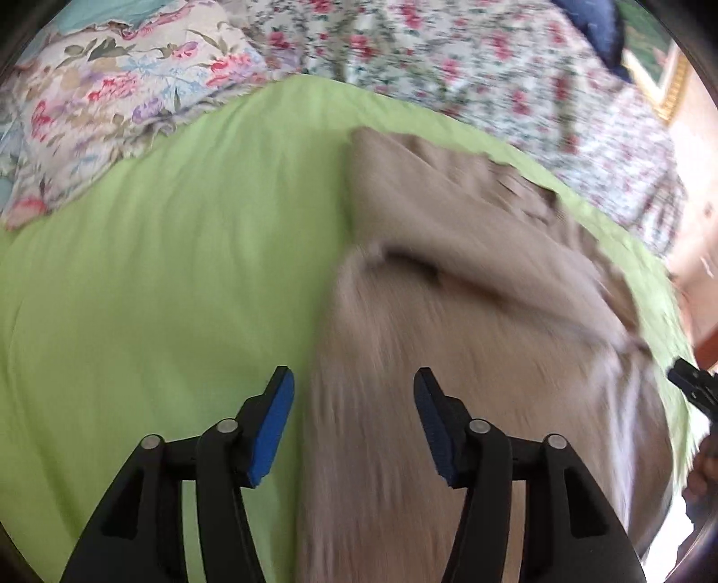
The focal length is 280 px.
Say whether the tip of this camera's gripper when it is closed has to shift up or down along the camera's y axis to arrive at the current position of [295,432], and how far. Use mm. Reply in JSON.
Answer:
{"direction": "down", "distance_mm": 30}

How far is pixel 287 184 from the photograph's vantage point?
0.21 metres

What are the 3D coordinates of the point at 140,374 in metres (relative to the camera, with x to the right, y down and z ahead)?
(-0.113, 0.039, 0.111)

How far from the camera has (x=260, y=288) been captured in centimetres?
15.8

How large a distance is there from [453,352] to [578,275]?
0.800ft

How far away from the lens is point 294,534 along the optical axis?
93 mm

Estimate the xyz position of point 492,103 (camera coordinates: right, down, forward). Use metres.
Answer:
(0.242, -0.344, 0.346)

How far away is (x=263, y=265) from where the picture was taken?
167mm

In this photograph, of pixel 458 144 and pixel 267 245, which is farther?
pixel 458 144

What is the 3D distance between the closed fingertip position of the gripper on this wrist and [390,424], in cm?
3.5

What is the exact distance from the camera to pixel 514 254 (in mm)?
215

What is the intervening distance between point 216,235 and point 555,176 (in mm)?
601

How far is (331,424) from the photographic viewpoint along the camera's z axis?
127mm

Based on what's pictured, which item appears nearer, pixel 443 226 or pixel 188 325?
pixel 188 325

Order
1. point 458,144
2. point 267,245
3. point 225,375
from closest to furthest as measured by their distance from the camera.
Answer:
point 225,375 < point 267,245 < point 458,144

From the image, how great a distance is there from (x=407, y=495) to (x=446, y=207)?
8.61 inches

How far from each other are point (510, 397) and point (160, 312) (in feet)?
0.74

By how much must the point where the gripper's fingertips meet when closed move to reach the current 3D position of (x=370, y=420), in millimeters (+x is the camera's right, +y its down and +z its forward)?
(9, 27, 2)

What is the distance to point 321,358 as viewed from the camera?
14.5 centimetres

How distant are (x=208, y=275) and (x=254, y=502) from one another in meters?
0.13

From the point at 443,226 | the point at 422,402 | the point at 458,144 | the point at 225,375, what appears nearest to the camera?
the point at 422,402

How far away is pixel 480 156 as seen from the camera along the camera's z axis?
1.018ft

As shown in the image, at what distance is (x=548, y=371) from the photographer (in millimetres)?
175

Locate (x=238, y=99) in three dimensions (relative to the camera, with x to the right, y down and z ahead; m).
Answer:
(-0.149, -0.262, 0.267)

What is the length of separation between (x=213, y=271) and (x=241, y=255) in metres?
0.02

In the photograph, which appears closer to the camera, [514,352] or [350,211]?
[514,352]

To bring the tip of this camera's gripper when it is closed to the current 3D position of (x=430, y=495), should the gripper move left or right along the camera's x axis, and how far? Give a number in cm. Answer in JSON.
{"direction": "right", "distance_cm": 4.0}
